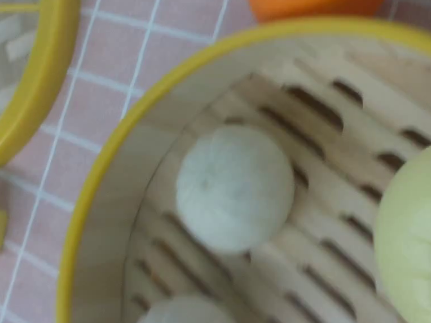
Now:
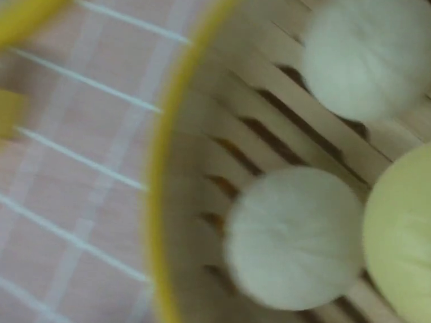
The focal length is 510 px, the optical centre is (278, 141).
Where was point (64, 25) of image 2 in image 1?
[30, 149]
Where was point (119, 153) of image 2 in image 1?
hidden
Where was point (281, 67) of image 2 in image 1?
hidden
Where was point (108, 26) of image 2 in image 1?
[63, 148]
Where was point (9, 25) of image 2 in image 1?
out of view
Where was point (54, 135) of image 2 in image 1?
[27, 245]
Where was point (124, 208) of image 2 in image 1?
hidden
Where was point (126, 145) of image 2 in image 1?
hidden
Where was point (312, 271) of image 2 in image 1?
out of view
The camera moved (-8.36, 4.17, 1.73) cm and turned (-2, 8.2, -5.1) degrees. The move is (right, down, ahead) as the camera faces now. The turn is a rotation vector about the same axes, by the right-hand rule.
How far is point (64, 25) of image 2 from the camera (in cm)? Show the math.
Match in image 1: (30, 149)
Lens distortion: small
Corrected for the turn = (30, 149) rotated by (2, -8.2, 5.1) degrees = (-67, 104)
Shift in x = -67 - 64 = -131 px
Pixels from centre = -67 - 278 = -345 px
Depth = (focal length * move right - pixels from centre * move ahead) / shift = (510 * (-8.36) - (-345) * 1.73) / (-131) = (-4263.6 - (-596.85)) / (-131) = -3666.75 / (-131) = 28.0 cm
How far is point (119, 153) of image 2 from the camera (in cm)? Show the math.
Match in image 1: hidden, so can't triangulate
Depth by eye ≈ 26.3 cm
